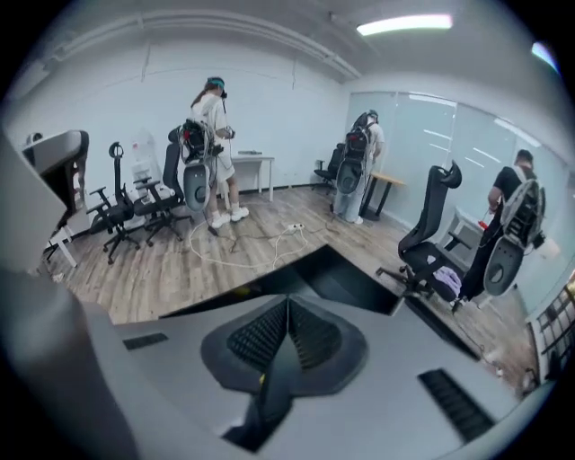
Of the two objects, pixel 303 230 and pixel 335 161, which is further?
pixel 335 161

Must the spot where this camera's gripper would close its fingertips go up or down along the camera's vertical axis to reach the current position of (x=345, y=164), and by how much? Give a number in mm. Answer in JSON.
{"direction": "up", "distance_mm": 853}

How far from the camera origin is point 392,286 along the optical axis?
985 millimetres

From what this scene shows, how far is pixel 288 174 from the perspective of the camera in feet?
8.962

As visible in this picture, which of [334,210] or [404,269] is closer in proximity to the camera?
[404,269]

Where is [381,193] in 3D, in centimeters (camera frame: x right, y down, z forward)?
(177.6, -66.0, 224.7)

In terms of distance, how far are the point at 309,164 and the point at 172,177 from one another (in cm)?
256.0

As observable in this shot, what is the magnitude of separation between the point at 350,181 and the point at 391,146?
1.405 meters

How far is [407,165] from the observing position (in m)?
1.749

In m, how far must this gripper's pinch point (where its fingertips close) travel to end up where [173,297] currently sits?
1.188

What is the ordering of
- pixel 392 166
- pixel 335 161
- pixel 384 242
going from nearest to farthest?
pixel 384 242 → pixel 392 166 → pixel 335 161

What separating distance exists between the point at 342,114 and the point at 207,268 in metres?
3.756

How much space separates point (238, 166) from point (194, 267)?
5.866ft

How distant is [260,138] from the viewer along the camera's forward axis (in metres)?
2.052

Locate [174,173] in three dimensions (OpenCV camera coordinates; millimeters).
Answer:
(-1145, -553, 1089)

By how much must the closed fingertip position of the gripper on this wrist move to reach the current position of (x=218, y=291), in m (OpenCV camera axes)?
(-0.509, 0.420, 0.794)

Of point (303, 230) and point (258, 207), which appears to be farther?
point (258, 207)

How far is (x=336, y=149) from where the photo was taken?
2764mm

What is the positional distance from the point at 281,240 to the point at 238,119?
196.6 cm

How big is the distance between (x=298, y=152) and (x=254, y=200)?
136.2 centimetres

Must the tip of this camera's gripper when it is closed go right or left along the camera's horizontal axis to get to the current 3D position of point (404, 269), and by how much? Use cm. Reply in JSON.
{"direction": "right", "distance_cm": 116.3}

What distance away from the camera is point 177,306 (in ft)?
2.404

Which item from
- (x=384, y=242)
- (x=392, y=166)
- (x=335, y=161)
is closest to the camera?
(x=384, y=242)

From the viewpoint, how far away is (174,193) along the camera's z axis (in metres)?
1.205

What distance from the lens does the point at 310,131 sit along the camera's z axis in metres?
2.378

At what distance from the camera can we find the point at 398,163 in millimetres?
1865

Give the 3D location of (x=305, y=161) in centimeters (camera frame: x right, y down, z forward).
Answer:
(38.9, -144.5, 273.9)
